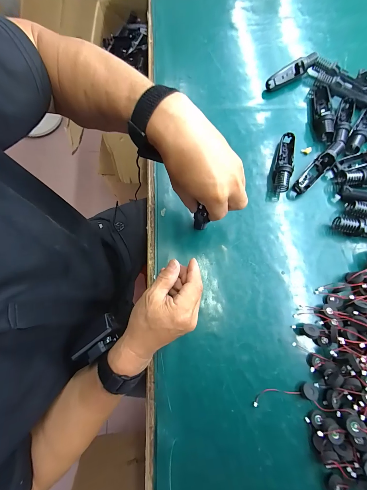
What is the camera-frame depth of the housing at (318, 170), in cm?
39.0
